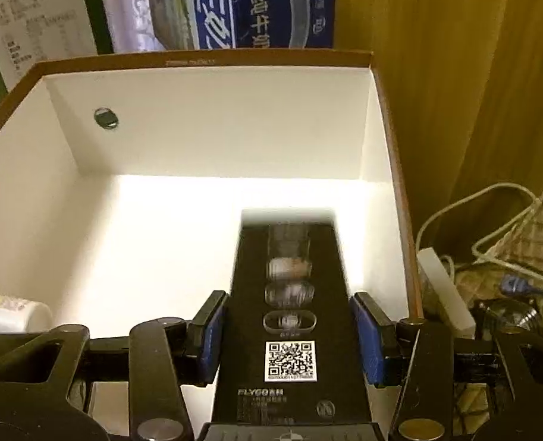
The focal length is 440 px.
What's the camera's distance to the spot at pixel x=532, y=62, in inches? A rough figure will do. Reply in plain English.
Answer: The distance between the lens and the spot at pixel x=532, y=62 is 20 in.
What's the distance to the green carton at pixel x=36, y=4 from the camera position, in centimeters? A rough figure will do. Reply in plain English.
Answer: The depth of the green carton at pixel x=36, y=4 is 30 cm.
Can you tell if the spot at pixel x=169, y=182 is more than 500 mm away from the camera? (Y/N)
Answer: N
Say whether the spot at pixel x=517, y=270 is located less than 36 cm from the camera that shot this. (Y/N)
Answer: N
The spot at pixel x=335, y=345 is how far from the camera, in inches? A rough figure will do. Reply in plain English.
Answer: In this image, the depth of the spot at pixel x=335, y=345 is roughly 4 in.
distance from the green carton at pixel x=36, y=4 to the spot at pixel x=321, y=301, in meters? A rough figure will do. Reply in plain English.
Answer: Measured point to point, the green carton at pixel x=36, y=4 and the spot at pixel x=321, y=301 are 0.34 m apart.
